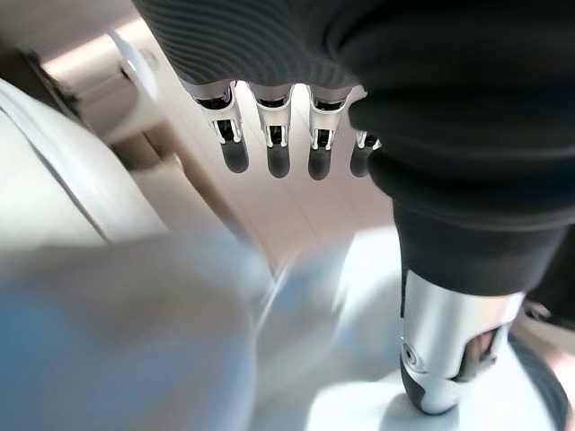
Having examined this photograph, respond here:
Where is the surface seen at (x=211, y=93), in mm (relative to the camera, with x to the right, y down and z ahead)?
(-35, -60, 122)

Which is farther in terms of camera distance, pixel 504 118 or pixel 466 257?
pixel 466 257

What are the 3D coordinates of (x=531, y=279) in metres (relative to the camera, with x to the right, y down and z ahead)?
(0.060, 0.012, 0.072)

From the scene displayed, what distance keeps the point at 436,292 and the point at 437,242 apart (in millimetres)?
18

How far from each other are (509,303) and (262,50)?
0.313ft

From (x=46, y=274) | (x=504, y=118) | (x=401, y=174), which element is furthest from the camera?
(x=46, y=274)

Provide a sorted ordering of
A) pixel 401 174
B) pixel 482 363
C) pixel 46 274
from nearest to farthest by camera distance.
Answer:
1. pixel 401 174
2. pixel 482 363
3. pixel 46 274

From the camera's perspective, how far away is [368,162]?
7.9 centimetres

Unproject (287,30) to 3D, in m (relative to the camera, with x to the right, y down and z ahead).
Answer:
(-0.001, -0.047, 0.066)

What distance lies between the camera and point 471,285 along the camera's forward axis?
0.250 feet

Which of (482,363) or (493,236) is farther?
(482,363)

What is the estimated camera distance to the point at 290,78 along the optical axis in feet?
0.281

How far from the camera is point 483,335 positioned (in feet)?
0.278

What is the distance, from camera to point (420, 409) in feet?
0.416

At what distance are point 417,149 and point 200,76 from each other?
81 millimetres

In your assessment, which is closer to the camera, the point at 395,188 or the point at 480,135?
the point at 480,135

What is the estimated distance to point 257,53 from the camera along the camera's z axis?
0.077 metres

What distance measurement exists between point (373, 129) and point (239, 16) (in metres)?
0.041

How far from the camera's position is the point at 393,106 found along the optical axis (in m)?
0.059

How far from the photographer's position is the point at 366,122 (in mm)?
67

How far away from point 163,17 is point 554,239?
0.108 meters

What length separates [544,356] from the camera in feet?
0.548
